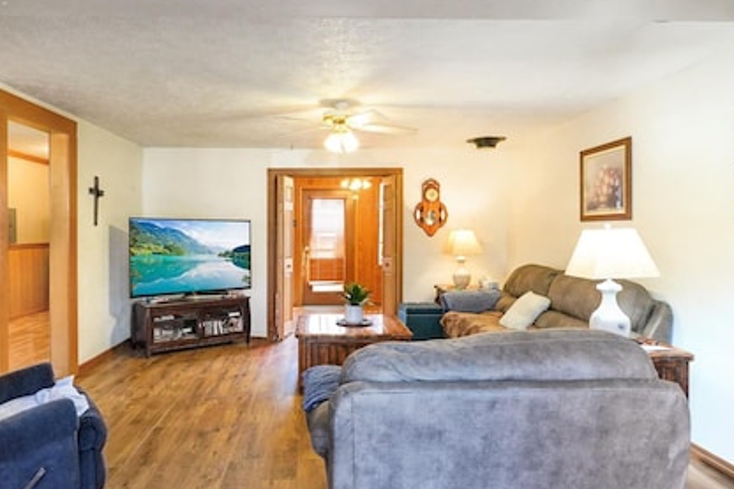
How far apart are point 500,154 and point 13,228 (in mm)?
6854

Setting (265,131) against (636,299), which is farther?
(265,131)

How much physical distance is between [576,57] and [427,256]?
3342mm

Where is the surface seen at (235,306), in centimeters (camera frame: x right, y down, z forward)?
(-145, 68, 554)

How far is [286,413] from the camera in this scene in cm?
356

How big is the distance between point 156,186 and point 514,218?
13.6ft

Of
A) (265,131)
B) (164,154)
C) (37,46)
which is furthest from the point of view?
(164,154)

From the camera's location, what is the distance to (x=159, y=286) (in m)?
5.14

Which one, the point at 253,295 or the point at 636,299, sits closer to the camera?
the point at 636,299

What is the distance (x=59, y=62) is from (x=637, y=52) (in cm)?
329

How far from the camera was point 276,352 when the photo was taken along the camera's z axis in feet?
17.5

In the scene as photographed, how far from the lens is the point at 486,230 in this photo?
6.07m

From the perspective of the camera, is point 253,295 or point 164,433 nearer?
point 164,433

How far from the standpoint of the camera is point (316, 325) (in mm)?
4109

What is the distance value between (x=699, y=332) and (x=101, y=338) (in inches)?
190

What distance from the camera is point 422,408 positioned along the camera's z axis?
1439mm

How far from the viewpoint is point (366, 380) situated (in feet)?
4.87

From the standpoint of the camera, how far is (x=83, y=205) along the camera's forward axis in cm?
441

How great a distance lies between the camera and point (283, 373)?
4.57 metres

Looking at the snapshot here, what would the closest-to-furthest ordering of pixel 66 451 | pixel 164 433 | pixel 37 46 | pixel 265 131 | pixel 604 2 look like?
pixel 604 2 < pixel 66 451 < pixel 37 46 < pixel 164 433 < pixel 265 131

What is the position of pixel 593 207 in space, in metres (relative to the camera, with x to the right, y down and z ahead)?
(1.83, -0.30, 4.28)

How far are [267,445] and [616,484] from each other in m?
2.06

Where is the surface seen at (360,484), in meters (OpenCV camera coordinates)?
(-0.02, 0.69, 1.48)
